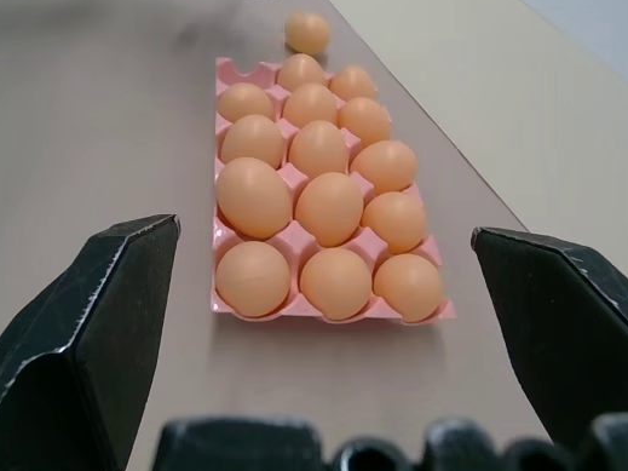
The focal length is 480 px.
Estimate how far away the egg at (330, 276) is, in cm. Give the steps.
Physical span ≈ 3.7 cm
Endpoints: (312, 257), (362, 308)
Span in pixels = sqrt((362 - 312)^2 + (308 - 257)^2) = 71 px
Distance from the camera = focal length * physical span / span in pixels = 480 * 3.7 / 71 = 25.0 cm
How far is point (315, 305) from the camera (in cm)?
24.8
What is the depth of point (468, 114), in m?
0.471
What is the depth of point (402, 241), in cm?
28.7
